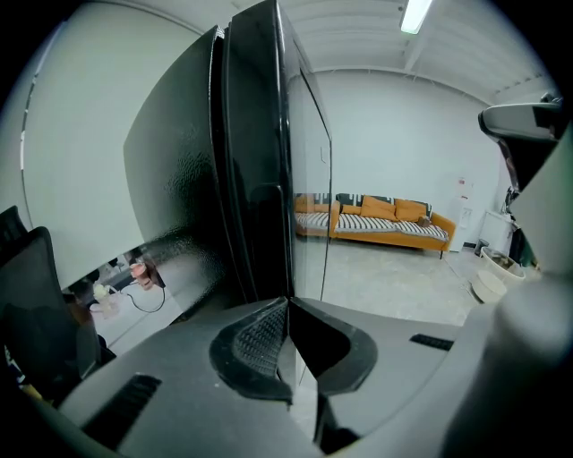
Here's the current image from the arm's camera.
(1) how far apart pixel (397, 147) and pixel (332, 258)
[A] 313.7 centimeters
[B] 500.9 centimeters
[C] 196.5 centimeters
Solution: [C]
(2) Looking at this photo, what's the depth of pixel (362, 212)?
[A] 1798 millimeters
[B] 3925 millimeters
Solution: [A]
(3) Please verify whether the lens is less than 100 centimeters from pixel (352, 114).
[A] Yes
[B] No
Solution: [B]
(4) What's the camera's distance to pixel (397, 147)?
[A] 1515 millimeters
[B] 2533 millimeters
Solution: [A]
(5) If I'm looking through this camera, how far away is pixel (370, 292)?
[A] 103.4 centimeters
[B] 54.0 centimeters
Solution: [A]
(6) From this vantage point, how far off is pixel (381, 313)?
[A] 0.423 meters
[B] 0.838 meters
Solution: [B]
